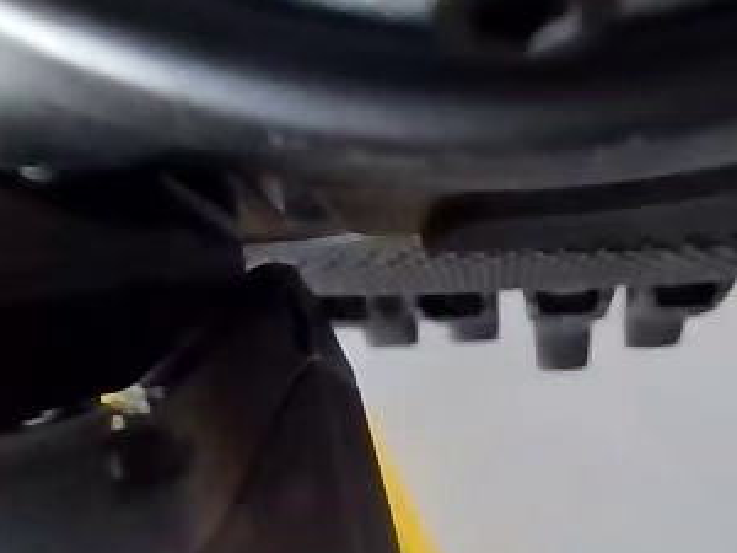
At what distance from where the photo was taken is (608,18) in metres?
0.064

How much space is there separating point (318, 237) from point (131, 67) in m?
0.029

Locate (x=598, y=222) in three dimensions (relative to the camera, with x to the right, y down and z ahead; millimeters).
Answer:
(25, -6, 79)

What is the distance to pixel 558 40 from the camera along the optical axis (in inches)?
2.52

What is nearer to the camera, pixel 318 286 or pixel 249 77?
pixel 249 77

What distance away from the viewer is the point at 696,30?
2.51 inches

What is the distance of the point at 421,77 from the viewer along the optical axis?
0.212 feet

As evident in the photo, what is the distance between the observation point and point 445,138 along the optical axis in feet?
0.215

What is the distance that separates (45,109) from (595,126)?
0.152 feet

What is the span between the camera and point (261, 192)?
0.250 ft

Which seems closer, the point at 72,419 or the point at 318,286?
the point at 72,419

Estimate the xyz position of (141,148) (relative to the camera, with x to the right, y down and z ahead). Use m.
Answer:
(-0.020, -0.011, 0.071)

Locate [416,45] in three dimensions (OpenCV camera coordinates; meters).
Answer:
(0.004, -0.019, 0.064)

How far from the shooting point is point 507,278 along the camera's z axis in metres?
0.097

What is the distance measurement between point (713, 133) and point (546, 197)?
17 millimetres

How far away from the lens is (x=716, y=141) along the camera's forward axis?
64 mm

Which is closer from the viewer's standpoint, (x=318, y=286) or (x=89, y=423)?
(x=89, y=423)

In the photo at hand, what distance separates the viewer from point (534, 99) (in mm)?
65

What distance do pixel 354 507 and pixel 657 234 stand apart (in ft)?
0.146

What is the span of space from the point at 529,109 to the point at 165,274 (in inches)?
1.47
